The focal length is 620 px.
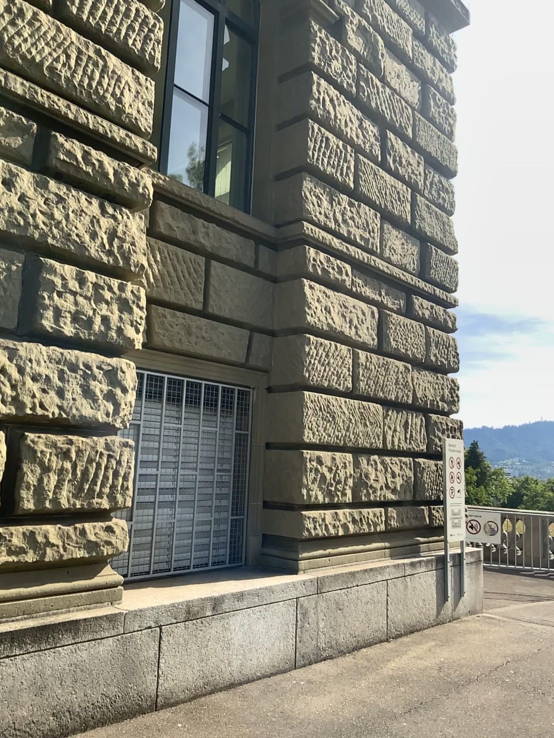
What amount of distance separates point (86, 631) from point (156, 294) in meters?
2.30

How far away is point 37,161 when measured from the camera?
12.0 ft

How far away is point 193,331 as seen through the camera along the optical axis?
4980 mm

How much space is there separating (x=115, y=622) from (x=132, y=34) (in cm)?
383

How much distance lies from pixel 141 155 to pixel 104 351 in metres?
1.44

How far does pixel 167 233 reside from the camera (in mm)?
4719

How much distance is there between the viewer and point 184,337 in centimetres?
488

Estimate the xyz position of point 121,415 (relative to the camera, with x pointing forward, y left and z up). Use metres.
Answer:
(3.87, 0.97, -0.34)

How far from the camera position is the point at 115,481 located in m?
3.80

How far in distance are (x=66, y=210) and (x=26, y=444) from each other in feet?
4.64

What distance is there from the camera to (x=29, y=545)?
3.39 meters

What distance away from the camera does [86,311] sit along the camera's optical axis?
12.4ft

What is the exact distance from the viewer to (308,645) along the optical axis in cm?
475

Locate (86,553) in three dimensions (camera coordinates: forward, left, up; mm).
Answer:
(3611, 1107, -1126)

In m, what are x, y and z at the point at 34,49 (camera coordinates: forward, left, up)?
(3.65, 1.43, 1.84)

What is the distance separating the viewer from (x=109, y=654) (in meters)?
3.51

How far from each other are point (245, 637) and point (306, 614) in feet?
2.10
